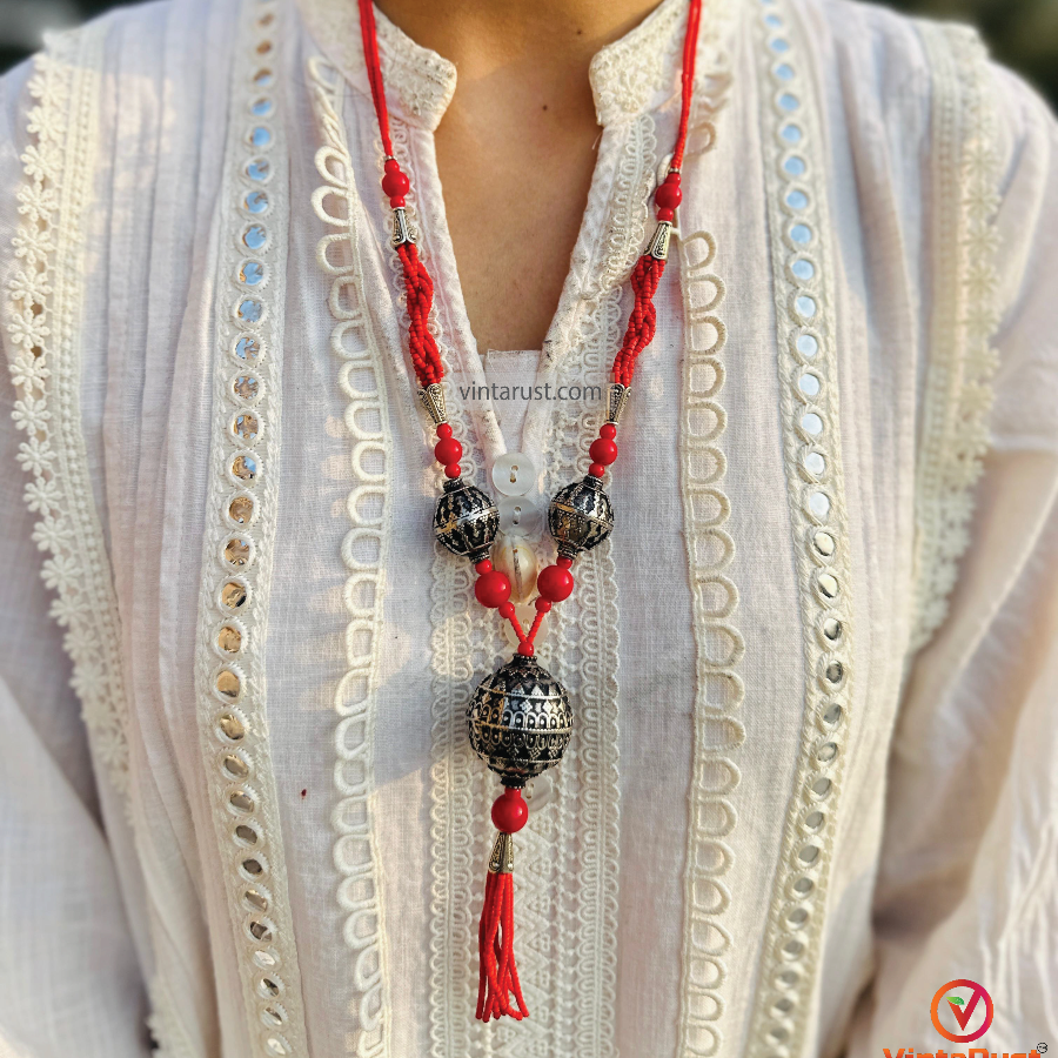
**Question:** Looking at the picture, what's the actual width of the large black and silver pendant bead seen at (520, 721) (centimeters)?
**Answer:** 3.7 cm

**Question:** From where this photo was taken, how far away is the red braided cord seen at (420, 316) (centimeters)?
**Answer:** 54.9 cm

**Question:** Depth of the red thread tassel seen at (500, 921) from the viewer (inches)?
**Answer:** 20.9 in

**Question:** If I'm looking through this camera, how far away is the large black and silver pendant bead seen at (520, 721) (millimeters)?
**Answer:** 510 mm

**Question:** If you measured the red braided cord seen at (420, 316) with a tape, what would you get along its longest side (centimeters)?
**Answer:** 5.4 cm

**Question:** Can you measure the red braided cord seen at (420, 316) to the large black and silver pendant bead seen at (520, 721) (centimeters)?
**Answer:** 15.6 cm

